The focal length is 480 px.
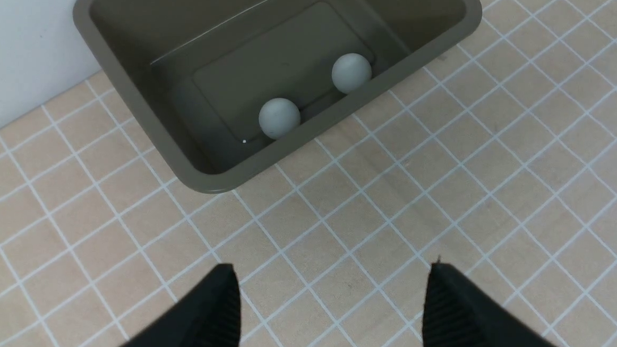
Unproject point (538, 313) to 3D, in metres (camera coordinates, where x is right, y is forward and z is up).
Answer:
(0.202, 0.416, -0.123)

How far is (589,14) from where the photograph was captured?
54.3 cm

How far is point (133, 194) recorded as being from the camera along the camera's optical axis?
455 mm

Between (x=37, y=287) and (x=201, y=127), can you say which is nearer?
(x=37, y=287)

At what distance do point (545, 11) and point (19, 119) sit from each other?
1.885ft

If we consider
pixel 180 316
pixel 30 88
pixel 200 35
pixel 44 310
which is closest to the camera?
pixel 180 316

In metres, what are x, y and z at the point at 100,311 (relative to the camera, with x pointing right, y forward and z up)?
(-0.177, 0.414, -0.117)

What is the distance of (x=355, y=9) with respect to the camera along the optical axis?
1.767ft

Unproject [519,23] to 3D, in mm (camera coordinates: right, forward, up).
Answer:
(237, 538, 170)

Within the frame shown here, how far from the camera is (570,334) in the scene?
1.342ft

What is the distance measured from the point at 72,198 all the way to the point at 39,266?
0.065 metres

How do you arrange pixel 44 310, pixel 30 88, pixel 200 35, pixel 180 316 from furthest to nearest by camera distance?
pixel 200 35 > pixel 30 88 > pixel 44 310 > pixel 180 316

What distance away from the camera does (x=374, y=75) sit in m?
0.505

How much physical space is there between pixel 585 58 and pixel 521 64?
7.3cm

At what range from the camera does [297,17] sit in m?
0.535

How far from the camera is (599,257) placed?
0.435 meters

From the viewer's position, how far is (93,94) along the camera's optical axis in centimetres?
49.7

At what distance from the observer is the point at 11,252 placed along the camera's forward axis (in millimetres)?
433

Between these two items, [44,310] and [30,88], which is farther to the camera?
[30,88]

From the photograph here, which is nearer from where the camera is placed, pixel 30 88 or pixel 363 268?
pixel 363 268

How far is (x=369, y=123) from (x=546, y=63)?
0.210 metres

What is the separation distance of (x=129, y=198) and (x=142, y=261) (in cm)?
6.2

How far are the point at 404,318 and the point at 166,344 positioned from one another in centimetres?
36.3
